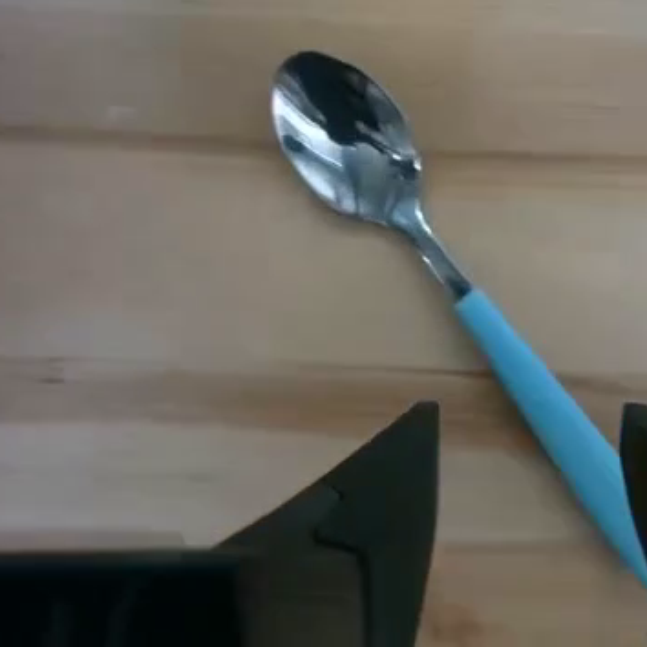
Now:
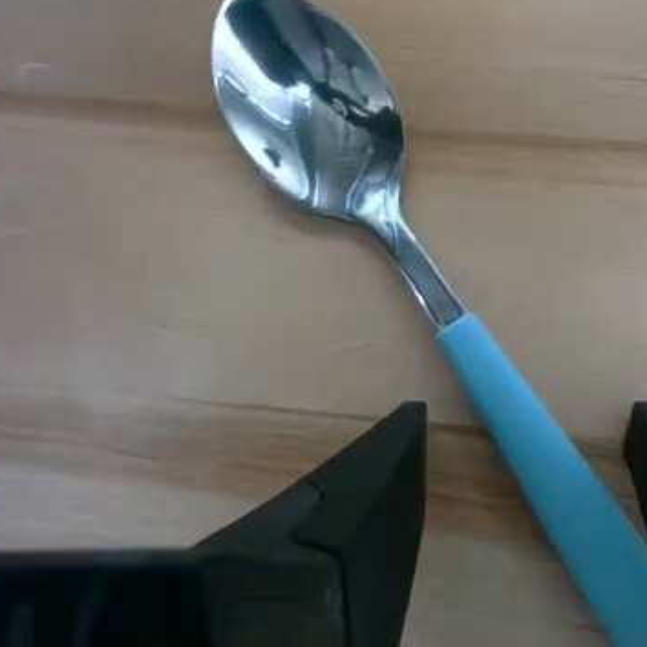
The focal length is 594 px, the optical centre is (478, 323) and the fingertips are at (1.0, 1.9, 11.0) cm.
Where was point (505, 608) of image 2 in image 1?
[513, 499]
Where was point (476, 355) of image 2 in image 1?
[482, 320]
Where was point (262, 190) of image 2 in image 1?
[310, 203]
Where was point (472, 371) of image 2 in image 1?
[481, 334]
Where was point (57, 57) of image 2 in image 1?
[140, 101]
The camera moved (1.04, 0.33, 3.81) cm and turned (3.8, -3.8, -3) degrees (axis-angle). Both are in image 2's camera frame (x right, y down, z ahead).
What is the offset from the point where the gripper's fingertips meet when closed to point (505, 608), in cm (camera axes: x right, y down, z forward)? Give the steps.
Match in image 1: (513, 499)
Lens distortion: small
Corrected for the turn = (513, 499) rotated by (-3.8, 3.8, 3) degrees = (543, 547)
Shift in y = 547 - 608 = -61 px
Pixels from centre = 547 - 323 = 224 px
Depth = (focal length * move down - pixels from centre * move ahead) / shift = (594 * 0.33 - 224 * 3.81) / (-61) = (196.02 - 853.44) / (-61) = -657.42 / (-61) = 10.8 cm
Right of the camera = (x - centre x) * depth / focal length = (505 - 478) * 10.8 / 594 = 0.5 cm
Down from the camera = (y - centre y) * depth / focal length = (608 - 323) * 10.8 / 594 = 5.2 cm
From the fingertips = (right, down, depth) - fingertips = (0.5, 5.2, 10.8) - (1.0, 1.9, 11.0) = (-0.5, 3.3, -0.2) cm
Would closing now pinch that exact spot? no
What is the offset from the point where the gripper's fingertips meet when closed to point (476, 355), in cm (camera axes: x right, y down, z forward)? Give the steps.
Match in image 1: (482, 320)
Lens distortion: small
Corrected for the turn = (482, 320) rotated by (-3.8, 3.8, 3) degrees = (521, 361)
Shift in x = 521 - 476 = 45 px
Pixels from centre = 521 - 478 = 43 px
Depth = (focal length * move right - pixels from centre * move ahead) / shift = (594 * 1.04 - 43 * 3.81) / 45 = (617.76 - 163.83) / 45 = 453.93 / 45 = 10.1 cm
Right of the camera = (x - centre x) * depth / focal length = (476 - 478) * 10.1 / 594 = 0.0 cm
Down from the camera = (y - centre y) * depth / focal length = (355 - 323) * 10.1 / 594 = 0.5 cm
From the fingertips = (right, down, depth) - fingertips = (0.0, 0.5, 10.1) - (1.0, 1.9, 11.0) = (-1.0, -1.4, -0.9) cm
Would closing now pinch that exact spot? maybe
